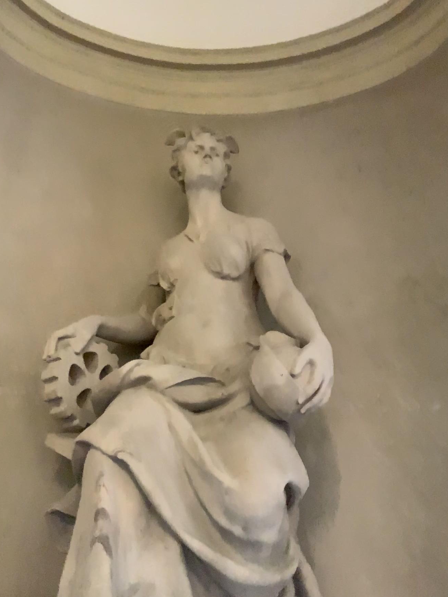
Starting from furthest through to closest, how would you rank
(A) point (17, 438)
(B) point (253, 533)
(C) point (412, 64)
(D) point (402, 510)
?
(C) point (412, 64) > (A) point (17, 438) > (D) point (402, 510) > (B) point (253, 533)

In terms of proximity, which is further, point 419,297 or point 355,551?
point 419,297

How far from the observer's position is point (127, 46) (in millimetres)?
4181

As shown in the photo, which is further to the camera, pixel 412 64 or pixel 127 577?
pixel 412 64

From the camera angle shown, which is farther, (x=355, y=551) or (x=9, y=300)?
(x=9, y=300)

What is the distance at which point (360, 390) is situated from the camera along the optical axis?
3234mm

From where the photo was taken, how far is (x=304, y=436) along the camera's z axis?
326cm

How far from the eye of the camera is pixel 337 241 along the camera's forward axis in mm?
3617

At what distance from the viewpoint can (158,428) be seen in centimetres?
222

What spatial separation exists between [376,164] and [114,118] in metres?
1.94

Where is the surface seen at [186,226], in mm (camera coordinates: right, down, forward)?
(-241, -466, 3517)

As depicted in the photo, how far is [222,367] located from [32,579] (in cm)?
159

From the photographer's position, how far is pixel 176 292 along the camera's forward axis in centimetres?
306

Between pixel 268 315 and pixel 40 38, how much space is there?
261 cm

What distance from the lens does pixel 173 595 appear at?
79.2 inches

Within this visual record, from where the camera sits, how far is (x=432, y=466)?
285 centimetres

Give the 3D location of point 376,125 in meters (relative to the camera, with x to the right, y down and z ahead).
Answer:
(1.05, -1.19, 3.76)

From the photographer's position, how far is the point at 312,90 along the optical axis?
4.10 meters

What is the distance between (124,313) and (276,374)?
1.55 metres

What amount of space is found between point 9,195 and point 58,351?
127 cm

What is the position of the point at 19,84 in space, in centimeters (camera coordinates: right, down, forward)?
(-140, -146, 377)

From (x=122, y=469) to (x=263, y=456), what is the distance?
56 centimetres

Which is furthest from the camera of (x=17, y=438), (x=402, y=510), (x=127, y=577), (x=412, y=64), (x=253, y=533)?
(x=412, y=64)
